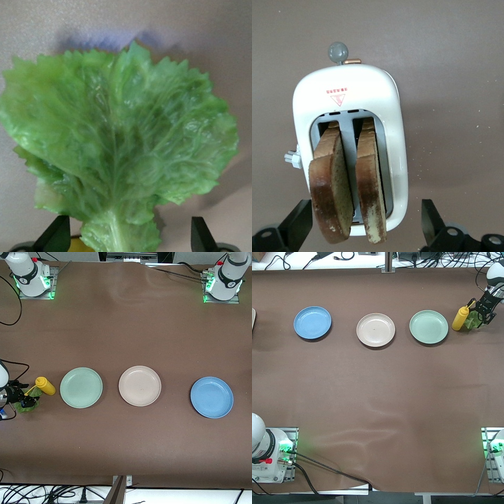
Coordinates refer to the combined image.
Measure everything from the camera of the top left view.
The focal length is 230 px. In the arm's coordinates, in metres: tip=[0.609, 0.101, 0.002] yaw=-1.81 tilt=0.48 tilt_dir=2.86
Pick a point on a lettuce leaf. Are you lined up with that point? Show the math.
Lettuce leaf: pixel (116, 156)
Spot straight below the gripper: (132, 223)
Offset right in the image ≈ -0.005 m
Offset up in the image ≈ 0.071 m
Image right, in the arm's axes = (cos(yaw), sin(yaw)) = (cos(-1.81), sin(-1.81)) = (-0.237, -0.972)
Image up, in the arm's axes = (-sin(yaw), cos(yaw)) = (0.972, -0.237)
Move = offset right * image right + offset up * image up = -0.005 * (-0.237, -0.972) + 0.071 * (0.972, -0.237) = (0.070, -0.012) m
Goal = tip + move = (0.609, 0.101) + (0.070, -0.012) = (0.679, 0.089) m
Distance to move = sqrt(0.070^2 + (-0.012)^2) = 0.071 m
Lined up (within 0.02 m)? 0.071 >= 0.02, so no
